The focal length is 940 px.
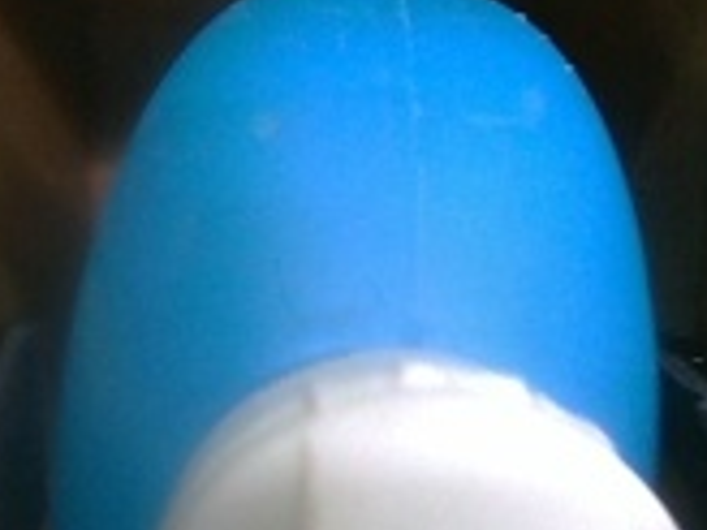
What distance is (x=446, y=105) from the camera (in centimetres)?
8.3

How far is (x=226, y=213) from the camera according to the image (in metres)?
0.076

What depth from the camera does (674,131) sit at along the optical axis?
0.421ft

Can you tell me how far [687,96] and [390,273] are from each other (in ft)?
0.220

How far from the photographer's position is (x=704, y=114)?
4.74 inches

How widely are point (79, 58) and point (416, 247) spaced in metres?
0.162

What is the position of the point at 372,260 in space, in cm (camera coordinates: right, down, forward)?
(0.1, 0.0, 7.4)

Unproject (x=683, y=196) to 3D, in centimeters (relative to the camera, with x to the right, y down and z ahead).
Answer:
(4.1, -0.9, 12.6)

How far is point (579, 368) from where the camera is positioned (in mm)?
79

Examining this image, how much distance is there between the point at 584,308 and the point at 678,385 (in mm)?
14

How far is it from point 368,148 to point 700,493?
0.042 metres

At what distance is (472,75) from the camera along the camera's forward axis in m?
0.086

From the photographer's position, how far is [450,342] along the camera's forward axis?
0.073 meters

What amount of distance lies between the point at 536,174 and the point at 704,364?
2.5 centimetres

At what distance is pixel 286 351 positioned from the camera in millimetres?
71

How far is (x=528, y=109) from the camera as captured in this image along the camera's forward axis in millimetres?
86

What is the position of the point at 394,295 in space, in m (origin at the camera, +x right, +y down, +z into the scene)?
(0.003, 0.002, 0.073)
